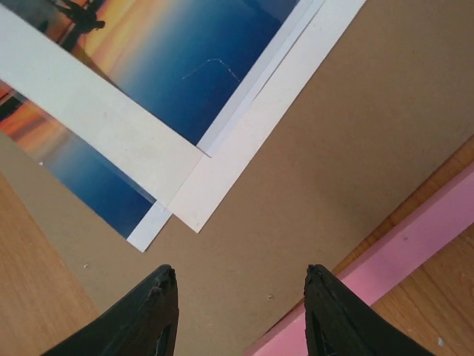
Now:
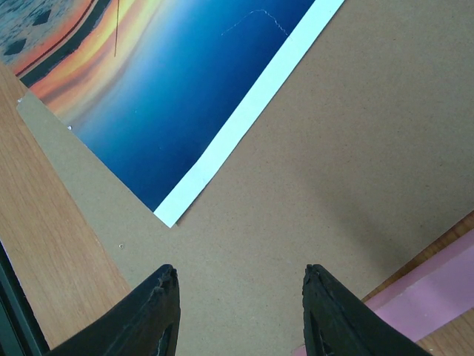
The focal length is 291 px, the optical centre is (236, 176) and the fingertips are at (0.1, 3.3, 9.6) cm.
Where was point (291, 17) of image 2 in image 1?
[242, 66]
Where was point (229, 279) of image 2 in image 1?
[190, 292]
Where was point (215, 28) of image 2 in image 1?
[177, 72]
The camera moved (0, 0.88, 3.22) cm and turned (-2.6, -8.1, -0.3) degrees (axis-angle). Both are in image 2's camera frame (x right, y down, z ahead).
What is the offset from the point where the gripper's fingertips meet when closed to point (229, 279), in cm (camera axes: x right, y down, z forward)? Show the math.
In image 1: (190, 292)
Lens distortion: small
Corrected for the turn = (190, 292) rotated by (2.6, 8.1, 0.3) degrees = (231, 276)
Parallax in y = 276 - 279 = -3 px, too small to triangulate
Depth: about 18.6 cm
Right of the camera = (x - centre x) * depth / focal length = (229 - 236) * 18.6 / 291 = -0.4 cm
Down from the camera = (y - centre y) * depth / focal length = (279 - 176) * 18.6 / 291 = 6.6 cm
Offset = (right, down, depth) - fingertips = (-0.4, 6.6, 18.6) - (0.1, 3.3, 9.6) = (-0.5, 3.3, 9.0) cm
Would closing now pinch that exact spot? no
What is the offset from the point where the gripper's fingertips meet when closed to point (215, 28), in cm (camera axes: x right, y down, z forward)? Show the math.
In image 1: (177, 72)
Lens distortion: small
Corrected for the turn = (177, 72) rotated by (2.6, 8.1, 0.3) degrees = (219, 59)
Parallax in y = 59 - 28 = 31 px
Pixels from centre = 59 - 176 = -117 px
Depth = (focal length * move down - pixels from centre * move ahead) / parallax = (291 * 0.88 - (-117) * 3.22) / 31 = (256.08 - (-376.74)) / 31 = 632.82 / 31 = 20.4 cm
Right of the camera = (x - centre x) * depth / focal length = (215 - 236) * 20.4 / 291 = -1.5 cm
Down from the camera = (y - centre y) * depth / focal length = (28 - 176) * 20.4 / 291 = -10.4 cm
Offset = (right, down, depth) - fingertips = (-1.5, -10.4, 20.4) - (0.1, 3.3, 9.6) = (-1.6, -13.7, 10.8) cm
Would closing now pinch that exact spot? no
